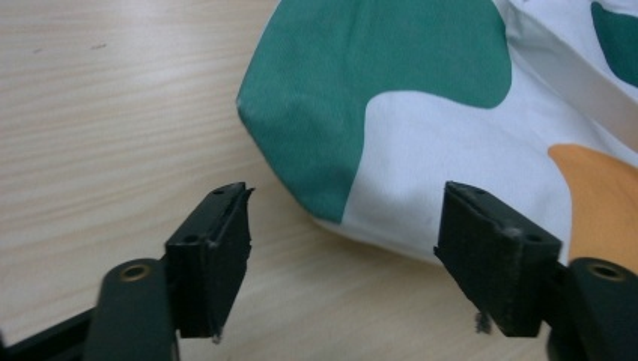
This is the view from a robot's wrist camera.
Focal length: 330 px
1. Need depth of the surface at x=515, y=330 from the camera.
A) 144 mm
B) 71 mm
B
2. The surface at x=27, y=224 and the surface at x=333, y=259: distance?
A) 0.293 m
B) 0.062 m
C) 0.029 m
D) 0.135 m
D
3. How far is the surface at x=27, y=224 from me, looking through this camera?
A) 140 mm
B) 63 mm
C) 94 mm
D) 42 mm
A
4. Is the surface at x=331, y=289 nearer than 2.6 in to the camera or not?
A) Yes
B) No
B
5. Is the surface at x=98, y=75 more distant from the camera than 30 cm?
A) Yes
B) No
B
